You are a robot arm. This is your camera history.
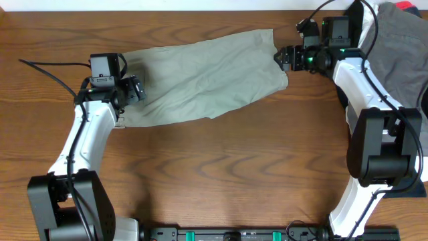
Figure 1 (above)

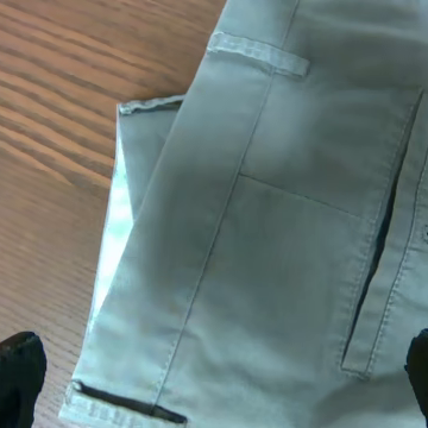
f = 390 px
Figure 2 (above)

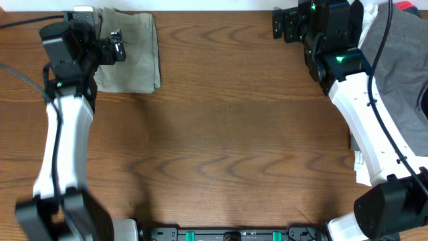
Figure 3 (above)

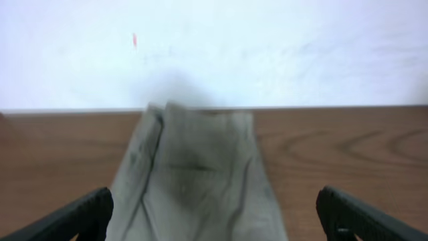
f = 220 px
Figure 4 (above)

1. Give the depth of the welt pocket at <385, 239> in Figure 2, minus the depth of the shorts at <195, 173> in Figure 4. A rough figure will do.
-165 millimetres.
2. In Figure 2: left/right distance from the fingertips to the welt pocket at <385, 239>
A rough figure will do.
Right by 71 millimetres.
